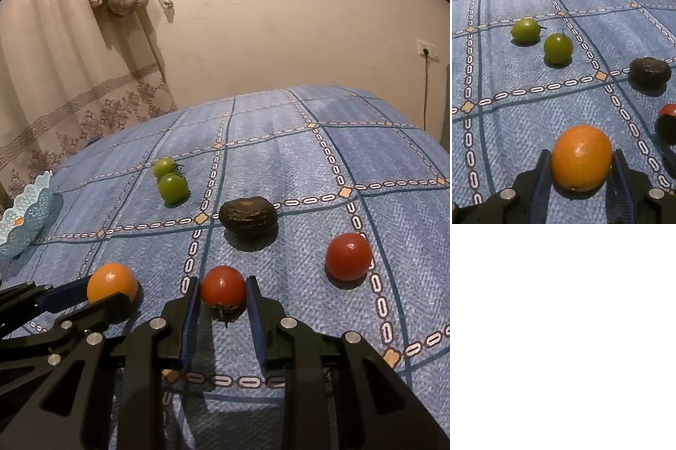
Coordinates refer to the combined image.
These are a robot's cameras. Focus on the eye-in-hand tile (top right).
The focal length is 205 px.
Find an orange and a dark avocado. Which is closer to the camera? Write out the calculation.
Orange: pixel (582, 157), depth ≈ 10.9 cm
Dark avocado: pixel (650, 71), depth ≈ 17.6 cm
Compare the depths: 10.9 < 17.6
Closer to the camera: orange
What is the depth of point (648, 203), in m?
0.07
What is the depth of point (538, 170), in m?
0.10
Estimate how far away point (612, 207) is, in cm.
11.9
